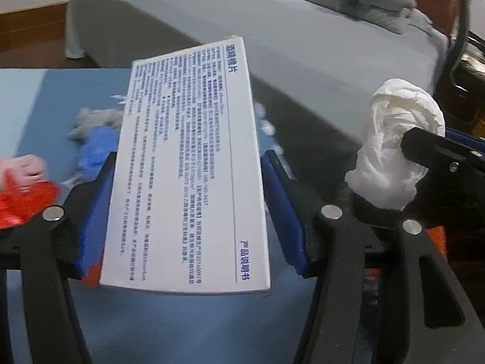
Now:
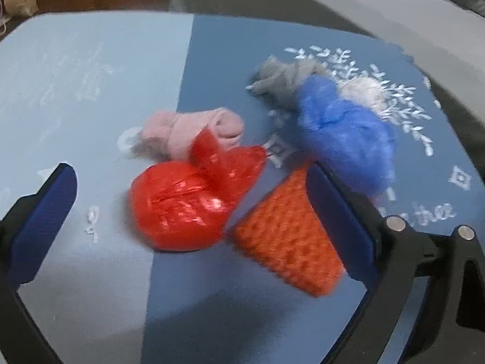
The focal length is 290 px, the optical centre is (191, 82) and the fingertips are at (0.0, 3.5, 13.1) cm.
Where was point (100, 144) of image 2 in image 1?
out of view
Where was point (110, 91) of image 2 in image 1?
out of view
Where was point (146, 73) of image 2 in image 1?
[0, 125]
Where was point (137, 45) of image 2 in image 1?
out of view
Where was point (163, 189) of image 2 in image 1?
out of view
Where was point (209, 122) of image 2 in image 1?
[15, 165]
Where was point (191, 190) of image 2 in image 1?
out of view
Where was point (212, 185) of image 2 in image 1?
[12, 206]
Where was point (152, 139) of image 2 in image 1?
out of view
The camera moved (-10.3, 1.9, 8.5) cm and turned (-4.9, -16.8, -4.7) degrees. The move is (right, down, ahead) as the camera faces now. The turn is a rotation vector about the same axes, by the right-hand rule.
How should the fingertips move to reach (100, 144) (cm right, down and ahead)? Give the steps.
In image 1: out of view, so can't triangulate
Estimated depth ~ 21.2 cm
Right of the camera ~ -7.0 cm
Down from the camera ~ 4.8 cm
Offset = (right, down, depth) - fingertips = (-7.0, 4.8, 21.2) - (0.0, 3.5, 13.1) = (-7.0, 1.3, 8.1) cm
Between the fingers? no
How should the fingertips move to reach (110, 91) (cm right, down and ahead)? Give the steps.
In image 1: out of view, so can't triangulate
Estimated depth ~ 26.3 cm
Right of the camera ~ -7.5 cm
Down from the camera ~ 0.9 cm
Offset = (right, down, depth) - fingertips = (-7.5, 0.9, 26.3) - (0.0, 3.5, 13.1) = (-7.5, -2.6, 13.2) cm
Between the fingers? no
